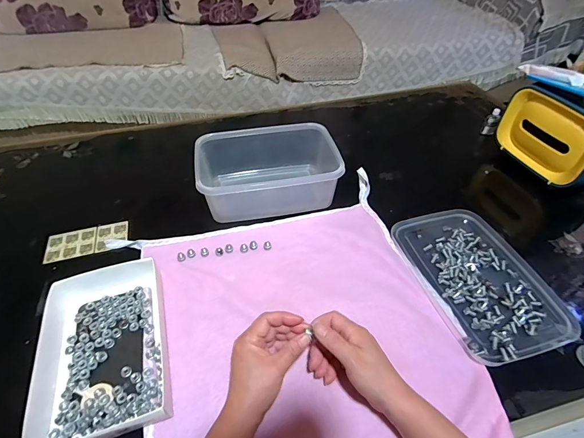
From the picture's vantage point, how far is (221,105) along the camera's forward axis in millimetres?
1225

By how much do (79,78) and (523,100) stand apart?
1.236 metres

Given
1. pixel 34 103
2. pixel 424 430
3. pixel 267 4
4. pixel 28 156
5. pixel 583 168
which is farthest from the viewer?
pixel 267 4

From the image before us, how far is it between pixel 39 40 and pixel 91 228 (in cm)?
109.2

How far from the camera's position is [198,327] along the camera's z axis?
435mm

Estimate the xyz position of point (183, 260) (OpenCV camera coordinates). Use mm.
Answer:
(-168, 64, 507)

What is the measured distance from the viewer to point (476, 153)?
0.779 metres

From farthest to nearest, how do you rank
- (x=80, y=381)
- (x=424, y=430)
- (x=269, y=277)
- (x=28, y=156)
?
(x=28, y=156) → (x=269, y=277) → (x=80, y=381) → (x=424, y=430)

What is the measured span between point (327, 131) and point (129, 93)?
0.860m

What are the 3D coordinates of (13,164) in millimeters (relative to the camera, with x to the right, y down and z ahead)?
(-575, -113, 670)

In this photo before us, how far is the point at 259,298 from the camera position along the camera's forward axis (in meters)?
0.468

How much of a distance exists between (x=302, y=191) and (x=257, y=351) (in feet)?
1.071

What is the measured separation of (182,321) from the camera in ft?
1.444

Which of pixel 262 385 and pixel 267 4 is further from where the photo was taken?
pixel 267 4

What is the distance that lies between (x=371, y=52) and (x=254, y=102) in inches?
19.98

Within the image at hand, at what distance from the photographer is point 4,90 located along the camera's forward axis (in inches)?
40.17

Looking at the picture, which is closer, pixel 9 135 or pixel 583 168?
pixel 583 168

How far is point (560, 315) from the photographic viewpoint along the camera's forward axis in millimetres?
457

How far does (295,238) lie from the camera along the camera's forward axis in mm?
540

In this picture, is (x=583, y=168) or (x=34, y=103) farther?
(x=34, y=103)

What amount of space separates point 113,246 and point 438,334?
19.55 inches

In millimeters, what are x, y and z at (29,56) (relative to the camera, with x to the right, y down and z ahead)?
(-903, -558, 1116)

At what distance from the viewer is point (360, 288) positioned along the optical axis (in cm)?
47.9
